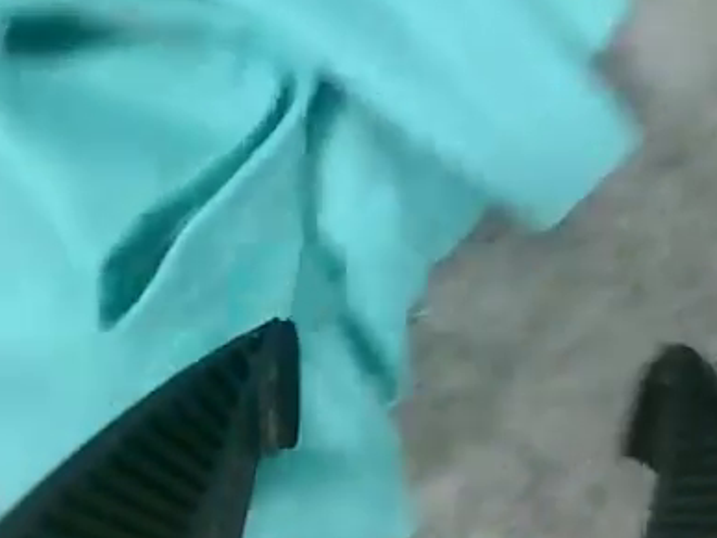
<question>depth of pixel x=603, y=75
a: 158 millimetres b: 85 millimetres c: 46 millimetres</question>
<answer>a: 158 millimetres</answer>
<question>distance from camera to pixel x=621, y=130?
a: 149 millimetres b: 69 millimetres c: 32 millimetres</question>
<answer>a: 149 millimetres</answer>
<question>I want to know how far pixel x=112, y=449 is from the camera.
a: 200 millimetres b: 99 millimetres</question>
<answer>b: 99 millimetres</answer>
